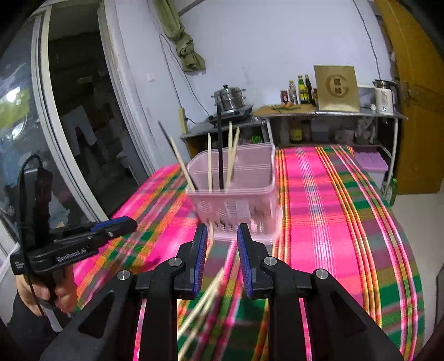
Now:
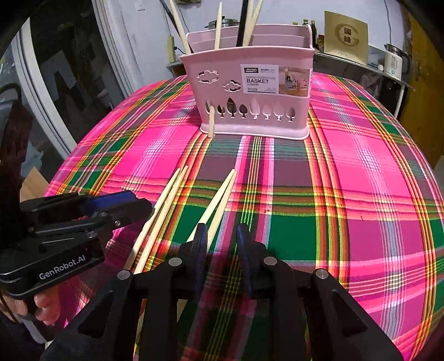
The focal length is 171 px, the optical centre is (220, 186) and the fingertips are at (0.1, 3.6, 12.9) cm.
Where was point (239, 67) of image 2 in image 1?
[223, 203]
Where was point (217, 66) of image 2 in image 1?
[210, 201]
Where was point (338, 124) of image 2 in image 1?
[307, 219]
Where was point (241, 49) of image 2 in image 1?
[222, 193]
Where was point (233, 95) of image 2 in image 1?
[222, 217]
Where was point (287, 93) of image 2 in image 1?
[257, 217]
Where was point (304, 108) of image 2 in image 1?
[270, 224]
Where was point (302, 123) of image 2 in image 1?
[271, 232]
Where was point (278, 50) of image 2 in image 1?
[246, 195]
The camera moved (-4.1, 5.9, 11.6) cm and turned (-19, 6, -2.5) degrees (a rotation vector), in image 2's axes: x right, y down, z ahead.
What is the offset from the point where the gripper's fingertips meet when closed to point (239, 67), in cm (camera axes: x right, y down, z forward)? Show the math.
Match in image 1: (223, 203)
Lens distortion: too large to triangulate
Depth ≈ 14.2 cm
Right of the camera ≈ 1.9 cm
Down from the camera ≈ -12.0 cm
From the fingertips = (right, down, depth) − fingertips = (1.9, -12.0, 14.2) − (0.1, 3.6, 12.9) = (1.8, -15.6, 1.3) cm
Would closing now pinch that exact spot? no
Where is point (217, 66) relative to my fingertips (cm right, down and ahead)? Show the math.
Match in image 1: (210, 201)
Lens distortion: too large to triangulate
Depth ≈ 14.7 cm
Right of the camera ≈ -0.3 cm
Down from the camera ≈ -12.5 cm
From the fingertips = (right, down, depth) − fingertips = (-0.3, -12.5, 14.7) − (0.1, 3.6, 12.9) = (-0.4, -16.1, 1.8) cm
Would closing now pinch that exact spot? no
